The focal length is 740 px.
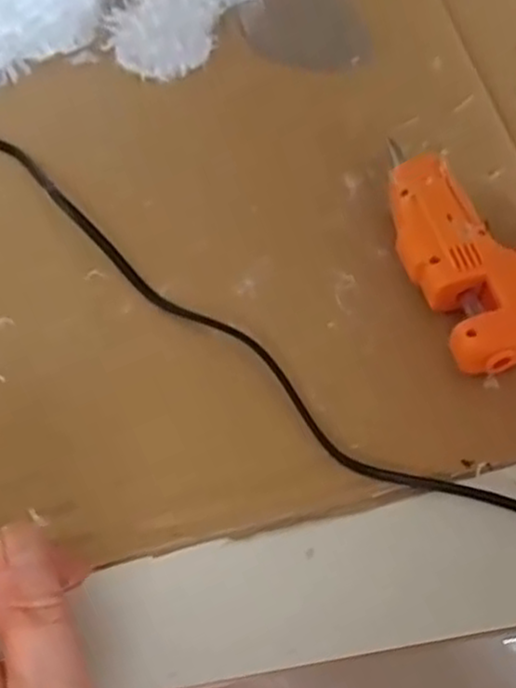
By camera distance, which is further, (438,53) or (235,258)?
(438,53)

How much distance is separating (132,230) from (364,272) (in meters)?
0.12

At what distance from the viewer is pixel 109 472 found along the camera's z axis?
0.32 metres

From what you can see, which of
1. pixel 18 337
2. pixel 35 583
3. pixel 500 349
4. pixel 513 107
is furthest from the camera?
pixel 513 107

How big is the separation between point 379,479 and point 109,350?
137 mm

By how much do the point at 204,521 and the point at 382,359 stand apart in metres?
0.11

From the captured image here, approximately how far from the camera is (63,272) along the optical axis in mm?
368

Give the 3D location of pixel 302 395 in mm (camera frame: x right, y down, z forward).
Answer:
(20, 24, 327)

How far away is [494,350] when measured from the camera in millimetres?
316

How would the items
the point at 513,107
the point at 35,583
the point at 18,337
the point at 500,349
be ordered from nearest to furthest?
the point at 35,583, the point at 500,349, the point at 18,337, the point at 513,107

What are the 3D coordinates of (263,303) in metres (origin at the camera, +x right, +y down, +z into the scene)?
(0.004, -0.016, 0.357)

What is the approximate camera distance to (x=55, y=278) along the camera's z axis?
36.7 cm

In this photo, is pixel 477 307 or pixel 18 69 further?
pixel 18 69

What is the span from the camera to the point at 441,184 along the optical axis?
1.184 ft

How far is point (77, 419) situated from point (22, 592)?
0.12 m

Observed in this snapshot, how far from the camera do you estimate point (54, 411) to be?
1.093ft

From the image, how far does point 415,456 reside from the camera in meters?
0.31

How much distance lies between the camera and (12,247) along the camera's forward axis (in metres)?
0.38

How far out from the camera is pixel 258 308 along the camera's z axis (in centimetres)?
35.5

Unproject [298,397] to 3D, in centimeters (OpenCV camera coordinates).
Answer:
(1.9, 2.5, 32.5)

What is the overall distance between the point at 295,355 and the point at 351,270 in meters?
0.06

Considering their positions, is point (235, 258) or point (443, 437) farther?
point (235, 258)

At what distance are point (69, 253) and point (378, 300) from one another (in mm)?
147
